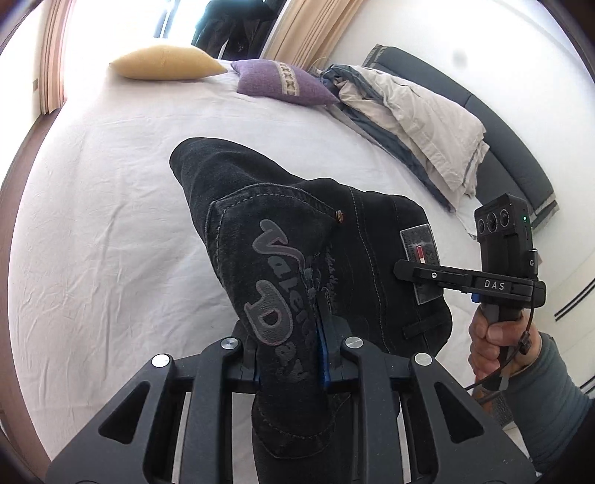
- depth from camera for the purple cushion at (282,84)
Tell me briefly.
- Looks like 28.4 in.
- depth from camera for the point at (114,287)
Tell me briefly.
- Looks like 7.1 in.
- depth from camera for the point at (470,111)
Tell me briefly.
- Looks like 54.1 in.
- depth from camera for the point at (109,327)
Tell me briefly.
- Looks like 6.2 in.
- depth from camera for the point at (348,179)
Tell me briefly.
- Looks like 21.2 in.
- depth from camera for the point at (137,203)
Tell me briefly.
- Looks like 9.8 in.
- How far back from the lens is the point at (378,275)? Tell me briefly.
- Around 6.9 in.
